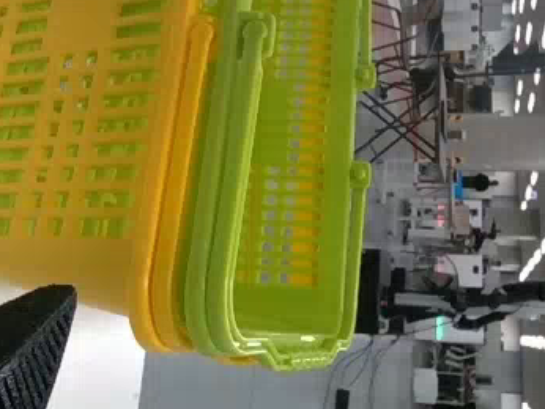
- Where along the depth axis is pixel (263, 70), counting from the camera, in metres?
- ~0.520 m
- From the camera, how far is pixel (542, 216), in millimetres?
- ~8926 mm
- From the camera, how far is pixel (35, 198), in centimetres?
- ~29.5 cm
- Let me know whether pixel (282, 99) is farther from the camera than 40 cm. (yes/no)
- yes
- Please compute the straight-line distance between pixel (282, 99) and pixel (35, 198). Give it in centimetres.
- ~26.1 cm
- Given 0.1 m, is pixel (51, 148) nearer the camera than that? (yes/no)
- no
